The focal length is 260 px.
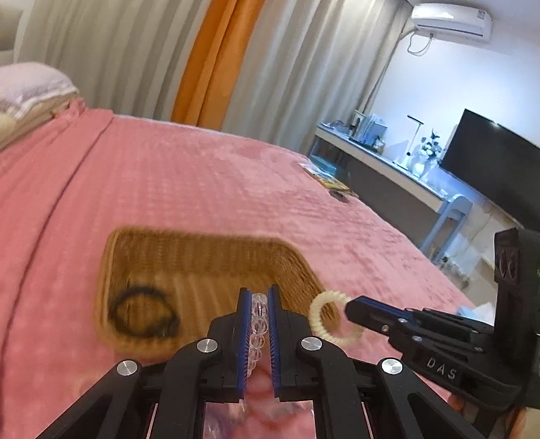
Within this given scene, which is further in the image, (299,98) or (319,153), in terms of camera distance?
(319,153)

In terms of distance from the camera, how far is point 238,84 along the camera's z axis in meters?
1.833

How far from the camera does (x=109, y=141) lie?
725 mm

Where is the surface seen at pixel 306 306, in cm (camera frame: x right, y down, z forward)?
(5.3, 12.3, 35.1)

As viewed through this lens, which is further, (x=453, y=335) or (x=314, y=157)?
(x=314, y=157)

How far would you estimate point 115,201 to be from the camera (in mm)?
453

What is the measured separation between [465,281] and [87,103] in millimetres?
2975

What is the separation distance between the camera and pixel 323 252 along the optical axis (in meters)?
0.569

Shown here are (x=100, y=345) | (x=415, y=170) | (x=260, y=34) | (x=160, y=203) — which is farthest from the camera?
(x=415, y=170)

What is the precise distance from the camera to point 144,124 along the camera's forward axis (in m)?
1.042

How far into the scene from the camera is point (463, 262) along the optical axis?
4.838ft

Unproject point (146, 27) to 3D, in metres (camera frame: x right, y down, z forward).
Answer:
(-0.824, -1.329, 1.260)

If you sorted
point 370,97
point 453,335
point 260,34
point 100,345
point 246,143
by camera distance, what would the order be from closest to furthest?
point 453,335
point 100,345
point 246,143
point 260,34
point 370,97

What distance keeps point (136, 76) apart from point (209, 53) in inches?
21.25

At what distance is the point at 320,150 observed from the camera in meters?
2.379

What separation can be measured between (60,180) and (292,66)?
1991 millimetres

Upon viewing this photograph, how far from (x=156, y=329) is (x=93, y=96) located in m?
1.883

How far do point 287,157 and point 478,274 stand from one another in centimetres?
153.4

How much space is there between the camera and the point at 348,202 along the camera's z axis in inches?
40.44

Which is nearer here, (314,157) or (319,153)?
(314,157)

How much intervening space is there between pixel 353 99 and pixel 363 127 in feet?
1.077

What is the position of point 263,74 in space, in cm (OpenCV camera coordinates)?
(-4.4, -114.5, 181.9)

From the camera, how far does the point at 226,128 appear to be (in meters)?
1.982
